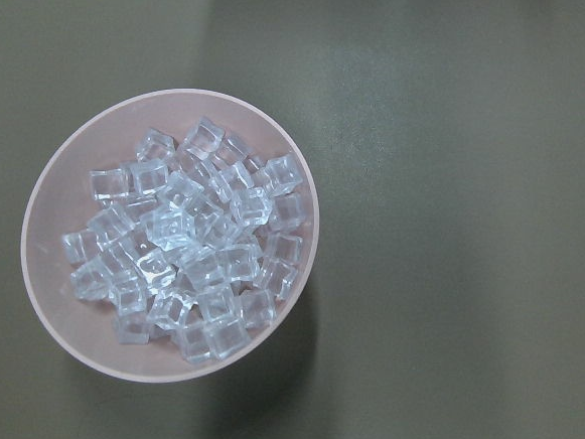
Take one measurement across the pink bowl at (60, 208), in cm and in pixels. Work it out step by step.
Real size ≈ 19.9 cm
Edge pixels: (60, 344), (279, 126)
Size in the image = √((279 − 60)² + (344 − 126)²) = 309 px
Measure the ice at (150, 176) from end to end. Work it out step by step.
Real size ≈ 2.6 cm
Edge pixels: (133, 180), (167, 173)
Size in the image = √((167 − 133)² + (180 − 173)²) = 35 px
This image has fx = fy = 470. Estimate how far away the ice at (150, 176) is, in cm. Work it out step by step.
Distance = focal length × real size ÷ size in the image = 470 × 2.6 ÷ 35 = 34.9 cm
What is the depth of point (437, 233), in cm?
39.5
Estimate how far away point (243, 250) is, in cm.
33.9
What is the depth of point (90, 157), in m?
0.35
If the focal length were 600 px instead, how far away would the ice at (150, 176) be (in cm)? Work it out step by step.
Distance = focal length × real size ÷ size in the image = 600 × 2.6 ÷ 35 = 44.6 cm
